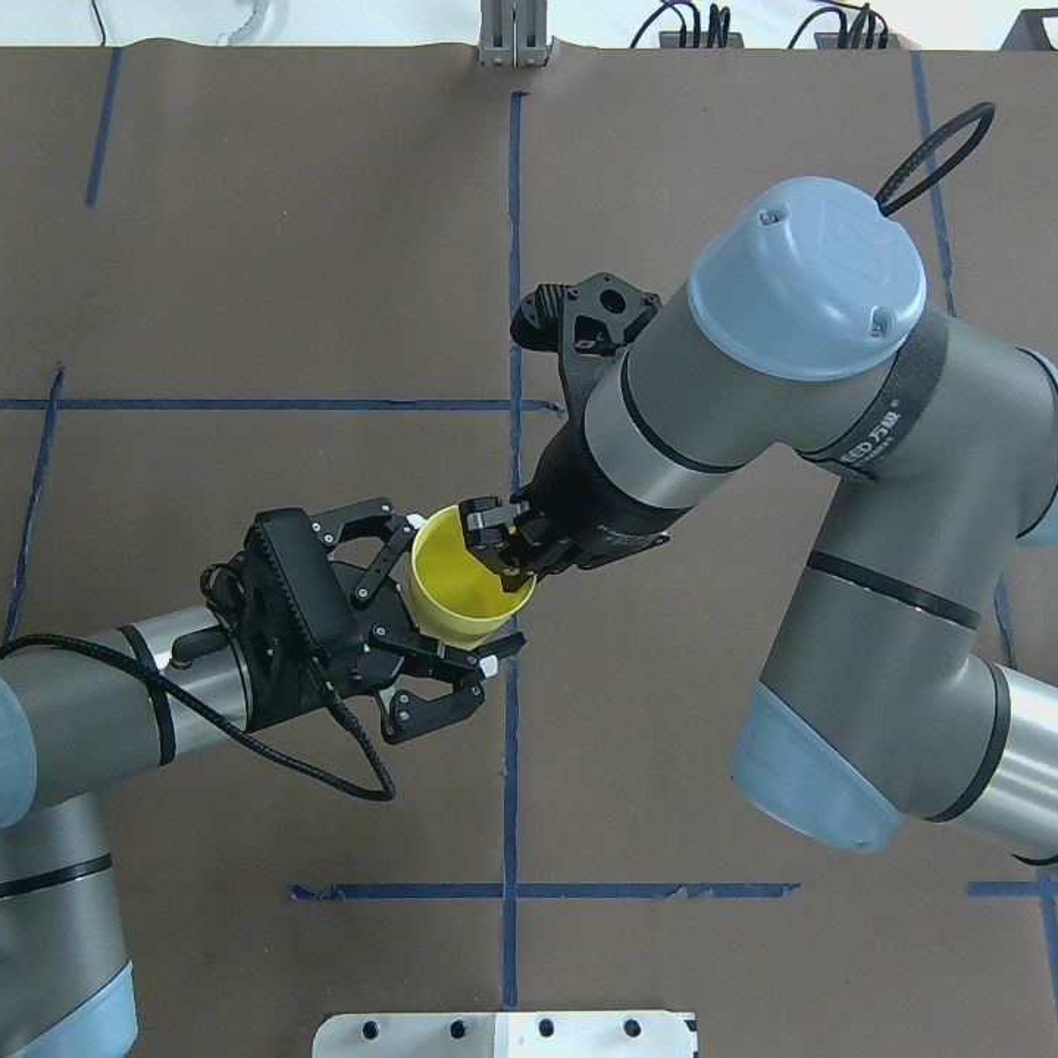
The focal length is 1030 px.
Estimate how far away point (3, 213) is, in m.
0.972
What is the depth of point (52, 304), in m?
0.931
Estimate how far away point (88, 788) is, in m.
0.503
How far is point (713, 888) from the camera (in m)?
0.760
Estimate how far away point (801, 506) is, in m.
0.863
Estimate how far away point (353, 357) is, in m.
0.915
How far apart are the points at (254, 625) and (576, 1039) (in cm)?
39.4
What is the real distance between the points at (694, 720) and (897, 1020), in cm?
25.0
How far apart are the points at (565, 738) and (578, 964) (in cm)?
16.2
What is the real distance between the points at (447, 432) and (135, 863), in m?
0.417
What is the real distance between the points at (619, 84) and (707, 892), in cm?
76.3
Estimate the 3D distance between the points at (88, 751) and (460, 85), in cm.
77.5
